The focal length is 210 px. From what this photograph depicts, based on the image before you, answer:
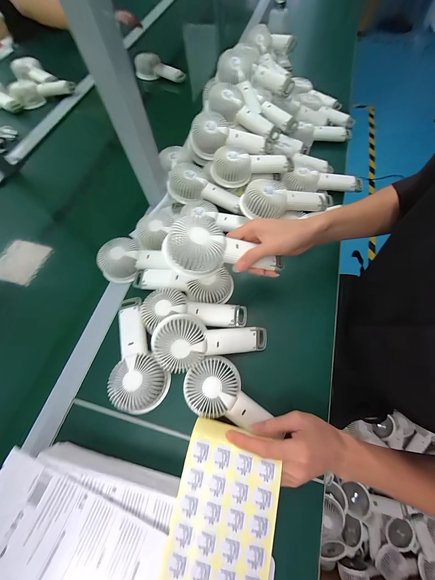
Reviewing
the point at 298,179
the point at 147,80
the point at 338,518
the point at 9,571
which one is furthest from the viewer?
the point at 147,80

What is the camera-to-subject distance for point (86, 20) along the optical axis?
25.3 cm

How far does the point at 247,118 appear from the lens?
0.481 meters

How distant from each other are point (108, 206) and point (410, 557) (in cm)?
153.3

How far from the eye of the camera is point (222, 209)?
0.471 metres

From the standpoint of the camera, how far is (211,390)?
30.5 cm

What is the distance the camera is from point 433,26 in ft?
4.878

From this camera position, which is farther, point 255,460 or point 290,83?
point 290,83

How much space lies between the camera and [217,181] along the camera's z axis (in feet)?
1.522

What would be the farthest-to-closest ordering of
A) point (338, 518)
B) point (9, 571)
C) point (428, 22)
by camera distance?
1. point (428, 22)
2. point (338, 518)
3. point (9, 571)

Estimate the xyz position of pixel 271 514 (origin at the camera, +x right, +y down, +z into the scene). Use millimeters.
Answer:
(61, 249, 228)

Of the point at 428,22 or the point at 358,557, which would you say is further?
the point at 428,22

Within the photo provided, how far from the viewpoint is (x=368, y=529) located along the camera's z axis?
65.7cm

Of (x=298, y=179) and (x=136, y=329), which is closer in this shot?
(x=136, y=329)

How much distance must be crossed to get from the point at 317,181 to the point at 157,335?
1.549ft

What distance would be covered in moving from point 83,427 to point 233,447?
23.4 cm

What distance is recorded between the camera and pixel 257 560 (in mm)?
219

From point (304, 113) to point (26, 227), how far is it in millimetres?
911

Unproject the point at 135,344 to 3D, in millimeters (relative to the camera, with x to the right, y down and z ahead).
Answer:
(-130, 89, 351)

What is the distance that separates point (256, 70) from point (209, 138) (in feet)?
0.842

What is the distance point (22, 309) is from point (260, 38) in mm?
1206

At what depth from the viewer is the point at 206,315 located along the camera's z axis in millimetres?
364

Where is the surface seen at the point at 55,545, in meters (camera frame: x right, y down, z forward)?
(-0.179, 0.286, 0.245)
